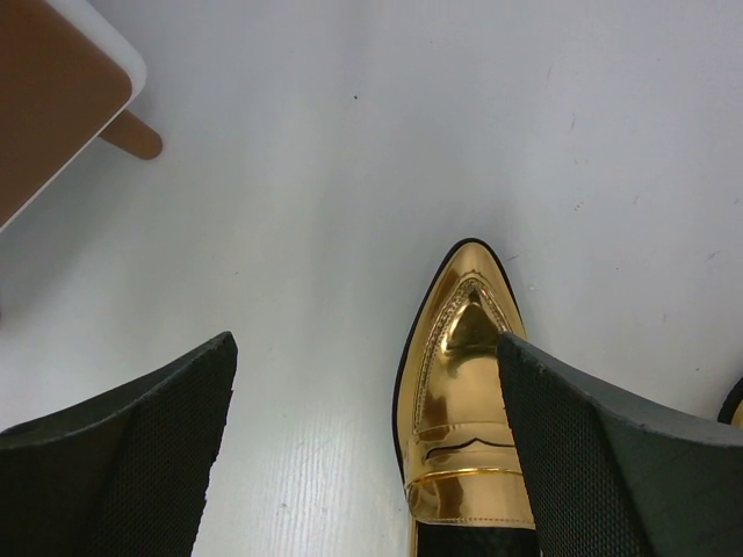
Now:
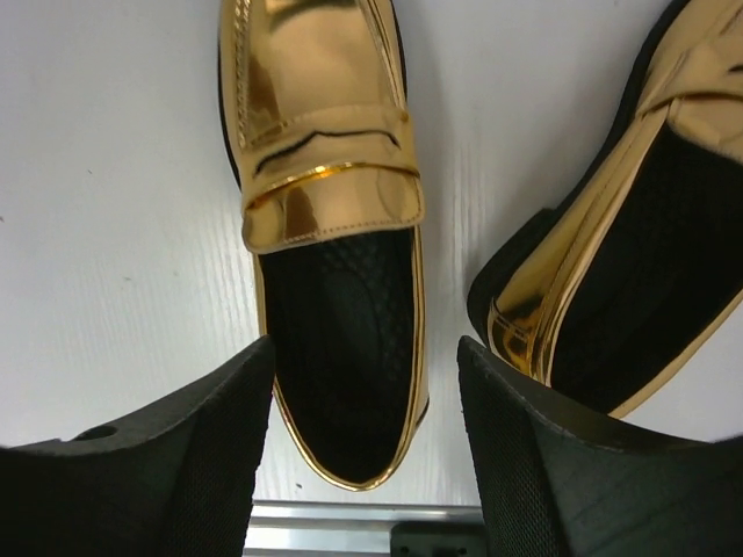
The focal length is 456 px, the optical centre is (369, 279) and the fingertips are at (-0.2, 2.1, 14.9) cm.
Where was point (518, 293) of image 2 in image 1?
out of view
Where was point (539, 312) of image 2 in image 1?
out of view
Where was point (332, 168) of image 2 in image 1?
[486, 469]
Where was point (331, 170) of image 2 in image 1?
[485, 470]
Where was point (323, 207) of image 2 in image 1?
[475, 498]
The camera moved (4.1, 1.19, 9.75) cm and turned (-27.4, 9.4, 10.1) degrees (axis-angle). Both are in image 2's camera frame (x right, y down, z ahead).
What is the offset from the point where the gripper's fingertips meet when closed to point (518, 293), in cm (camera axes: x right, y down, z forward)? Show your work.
Same point in image 1: out of view, so can't triangulate
Depth by eye ≈ 21.6 cm
Right of the camera = (x − centre x) × depth ÷ focal length = (518 − 369) × 21.6 ÷ 456 = 7.1 cm
Down from the camera = (y − centre y) × depth ÷ focal length = (293 − 279) × 21.6 ÷ 456 = 0.7 cm
Offset = (right, down, depth) − fingertips = (7.1, 0.7, 21.6) − (-0.2, 2.1, 14.9) = (7.3, -1.4, 6.7) cm
Between the fingers? no
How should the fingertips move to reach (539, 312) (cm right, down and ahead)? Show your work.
Same point in image 1: out of view, so can't triangulate
Depth by eye ≈ 18.9 cm
Right of the camera = (x − centre x) × depth ÷ focal length = (539 − 369) × 18.9 ÷ 456 = 7.0 cm
Down from the camera = (y − centre y) × depth ÷ focal length = (312 − 279) × 18.9 ÷ 456 = 1.4 cm
Offset = (right, down, depth) − fingertips = (7.0, 1.4, 18.9) − (-0.2, 2.1, 14.9) = (7.2, -0.7, 4.0) cm
Between the fingers? no
